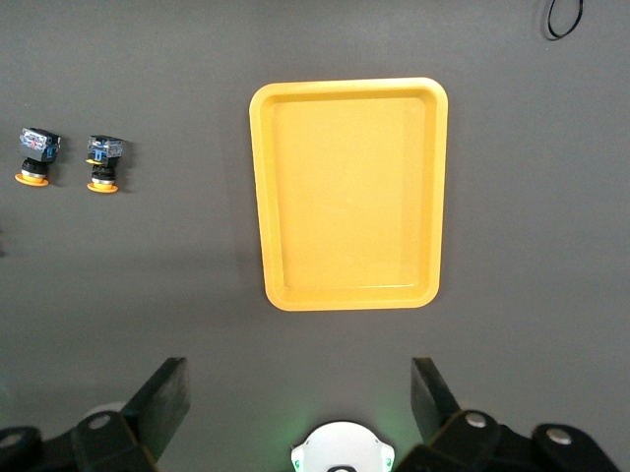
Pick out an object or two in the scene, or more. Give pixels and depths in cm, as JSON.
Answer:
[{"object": "yellow tray", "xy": [346, 192], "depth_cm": 56.8}]

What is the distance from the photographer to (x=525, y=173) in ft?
1.819

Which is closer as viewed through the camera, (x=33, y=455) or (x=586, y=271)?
(x=33, y=455)

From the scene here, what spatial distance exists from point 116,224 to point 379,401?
0.535 metres

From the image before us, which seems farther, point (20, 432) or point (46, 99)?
point (46, 99)

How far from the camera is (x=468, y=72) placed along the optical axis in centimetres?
51.7

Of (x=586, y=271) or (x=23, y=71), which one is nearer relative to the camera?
(x=23, y=71)

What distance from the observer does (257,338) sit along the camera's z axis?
2.120 ft

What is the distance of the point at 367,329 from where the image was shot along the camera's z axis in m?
0.636

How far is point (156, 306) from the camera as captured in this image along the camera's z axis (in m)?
0.633

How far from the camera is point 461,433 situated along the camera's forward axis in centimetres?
9.9

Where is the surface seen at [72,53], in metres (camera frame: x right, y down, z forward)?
(-0.341, -0.256, 0.524)

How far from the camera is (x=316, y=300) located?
603mm

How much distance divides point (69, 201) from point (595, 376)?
91.5cm

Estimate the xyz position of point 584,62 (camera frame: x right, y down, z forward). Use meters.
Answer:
(0.360, -0.237, 0.510)

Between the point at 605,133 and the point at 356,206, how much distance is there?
0.366 metres

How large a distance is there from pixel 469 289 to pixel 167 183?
19.64 inches

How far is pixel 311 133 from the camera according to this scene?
0.543 m
